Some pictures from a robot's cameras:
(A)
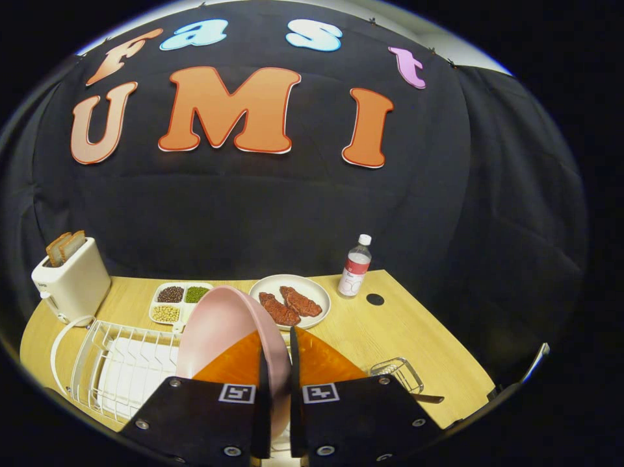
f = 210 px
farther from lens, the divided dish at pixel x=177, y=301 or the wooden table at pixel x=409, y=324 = wooden table
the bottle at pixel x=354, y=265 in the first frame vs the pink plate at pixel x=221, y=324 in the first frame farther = bottle
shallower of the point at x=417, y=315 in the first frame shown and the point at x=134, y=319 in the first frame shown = point at x=134, y=319 in the first frame shown
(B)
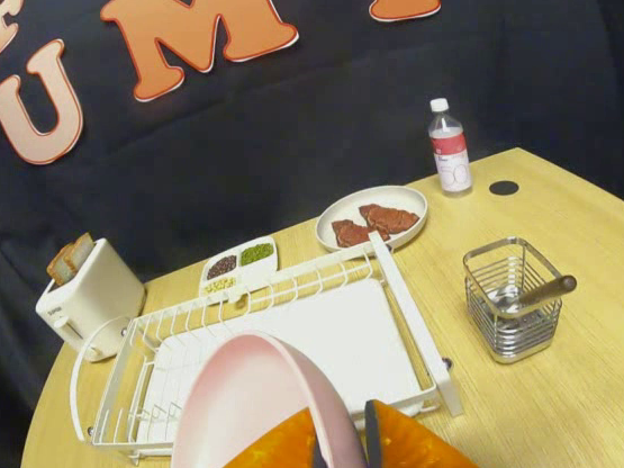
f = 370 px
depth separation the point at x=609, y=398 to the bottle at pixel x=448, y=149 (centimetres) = 36
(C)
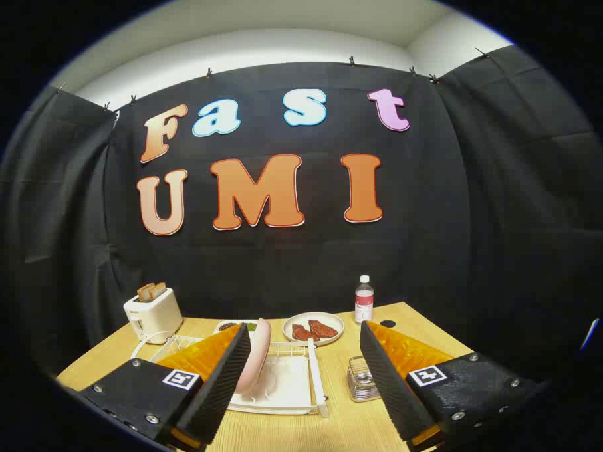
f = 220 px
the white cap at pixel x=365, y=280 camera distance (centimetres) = 62
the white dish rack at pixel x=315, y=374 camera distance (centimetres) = 32
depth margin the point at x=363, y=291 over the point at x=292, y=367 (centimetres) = 21
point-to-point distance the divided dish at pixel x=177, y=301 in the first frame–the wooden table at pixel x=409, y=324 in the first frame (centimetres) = 56
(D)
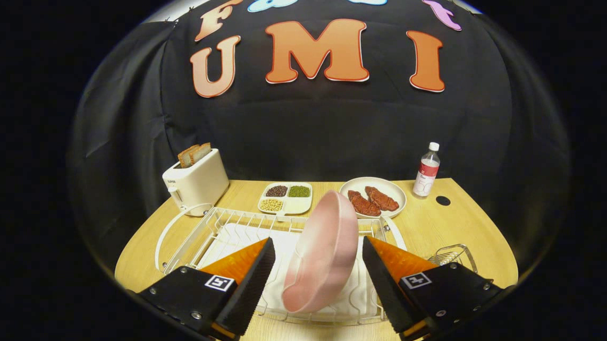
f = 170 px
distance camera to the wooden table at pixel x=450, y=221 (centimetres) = 32
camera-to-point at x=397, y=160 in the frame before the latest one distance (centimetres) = 80
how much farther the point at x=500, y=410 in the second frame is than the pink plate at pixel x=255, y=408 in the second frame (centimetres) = 5
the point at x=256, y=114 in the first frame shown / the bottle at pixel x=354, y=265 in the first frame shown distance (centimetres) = 50
